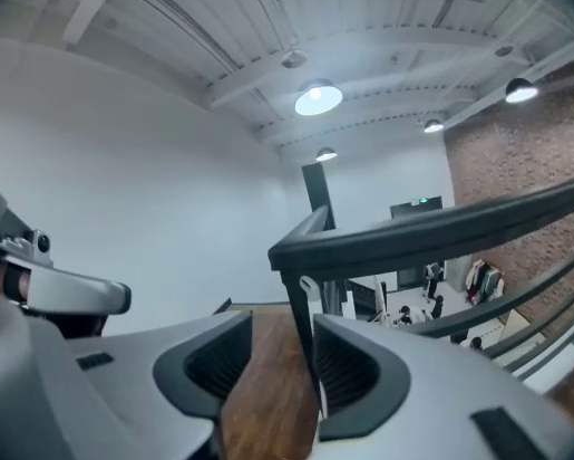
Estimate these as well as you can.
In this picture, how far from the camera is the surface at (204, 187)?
6.5 ft
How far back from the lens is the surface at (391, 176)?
16.1 ft
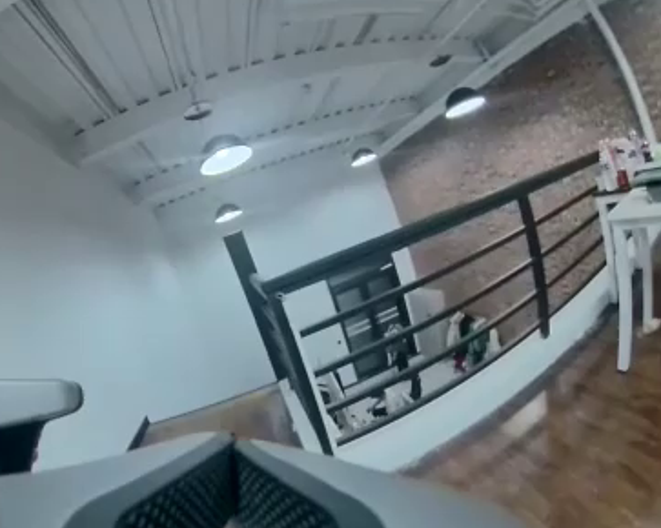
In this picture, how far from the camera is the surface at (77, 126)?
6.2 ft
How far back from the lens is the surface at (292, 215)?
22.0 ft
